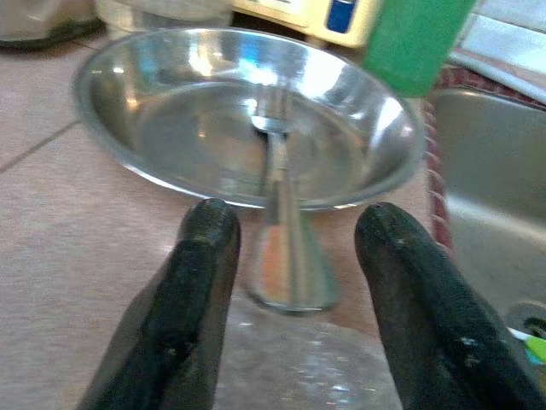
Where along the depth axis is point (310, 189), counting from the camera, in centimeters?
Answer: 16.7 cm
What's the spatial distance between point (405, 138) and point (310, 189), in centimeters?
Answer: 5.2 cm
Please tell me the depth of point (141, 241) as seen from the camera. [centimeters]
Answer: 12.9 cm
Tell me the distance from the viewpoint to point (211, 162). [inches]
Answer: 6.7 in
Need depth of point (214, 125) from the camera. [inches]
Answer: 7.5 in
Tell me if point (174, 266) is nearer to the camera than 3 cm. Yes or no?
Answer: No
